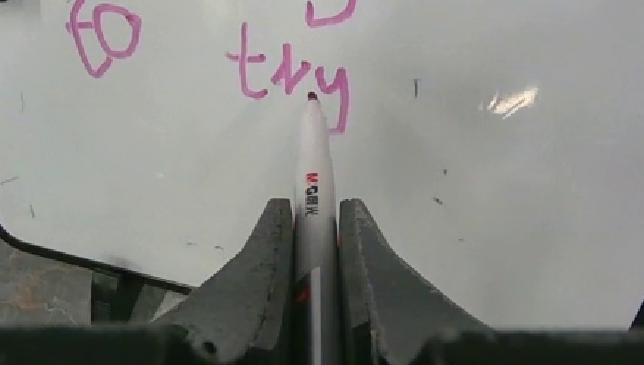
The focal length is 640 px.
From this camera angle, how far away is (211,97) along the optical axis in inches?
9.64

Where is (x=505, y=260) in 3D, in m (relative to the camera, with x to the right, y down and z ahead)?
(0.073, 0.031, 0.254)

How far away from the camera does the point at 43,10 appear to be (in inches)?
9.49

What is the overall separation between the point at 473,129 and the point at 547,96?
2.8 cm

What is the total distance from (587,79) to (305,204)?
0.119 m

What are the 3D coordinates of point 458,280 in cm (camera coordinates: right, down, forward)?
(5.6, 4.0, 26.4)

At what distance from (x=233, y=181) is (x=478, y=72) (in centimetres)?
10.9

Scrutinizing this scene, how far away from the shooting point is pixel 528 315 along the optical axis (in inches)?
10.44

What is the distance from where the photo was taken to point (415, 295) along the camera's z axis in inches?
3.58

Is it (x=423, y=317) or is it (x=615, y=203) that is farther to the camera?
(x=615, y=203)

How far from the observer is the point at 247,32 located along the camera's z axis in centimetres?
22.7

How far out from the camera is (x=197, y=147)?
259 millimetres

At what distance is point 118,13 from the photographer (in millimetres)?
235

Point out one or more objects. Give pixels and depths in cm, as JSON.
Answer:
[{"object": "white marker", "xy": [313, 183], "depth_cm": 15.2}]

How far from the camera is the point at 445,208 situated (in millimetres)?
248

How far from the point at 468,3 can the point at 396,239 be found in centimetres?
10.1

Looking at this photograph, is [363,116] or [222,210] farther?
[222,210]

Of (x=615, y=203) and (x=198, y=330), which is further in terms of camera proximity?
(x=615, y=203)
